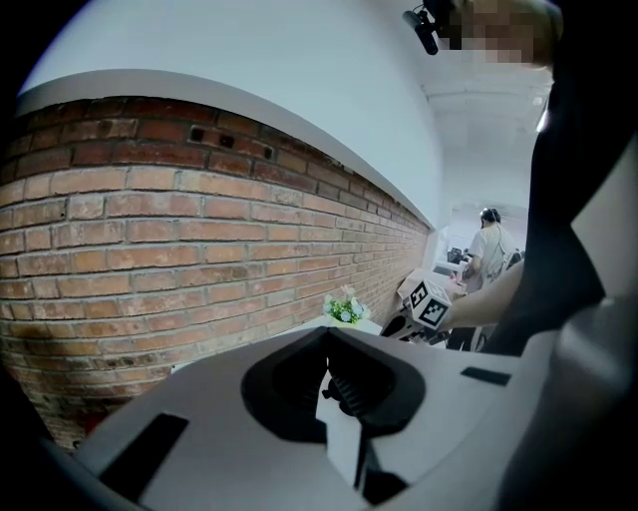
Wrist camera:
Does the camera see pixel (x=376, y=291) at a greater distance than pixel (x=187, y=289)?
yes
Does the camera see pixel (x=374, y=160) at a greater distance than pixel (x=251, y=236)?
yes
Does the camera see pixel (x=247, y=215) at a greater distance than pixel (x=435, y=220)?
no
how far is pixel (x=374, y=160) from pixel (x=376, y=291) in real life
I need it in cm.
Somewhere around 97.4 cm.
How far away does pixel (x=298, y=196) sit from the point where this was shot? I need it in cm.
Around 48.6 cm.
How far are pixel (x=187, y=289) and pixel (x=247, y=215) from each other? I need it in cm.
About 25.8 cm apart.
